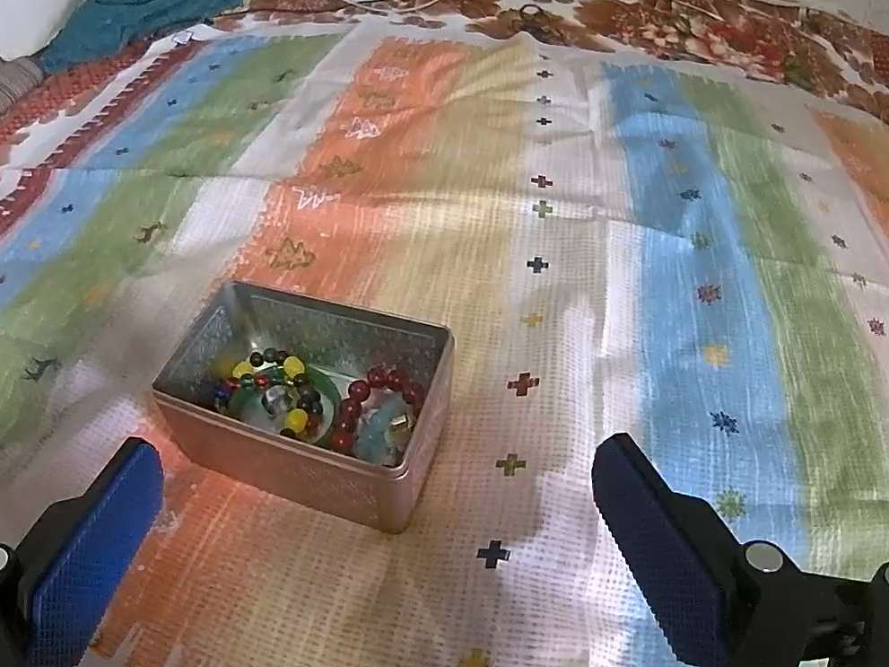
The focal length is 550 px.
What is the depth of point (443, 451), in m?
0.307
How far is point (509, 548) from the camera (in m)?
0.246
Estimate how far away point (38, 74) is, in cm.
76.1
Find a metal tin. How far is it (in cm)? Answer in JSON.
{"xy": [340, 338], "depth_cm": 32.1}
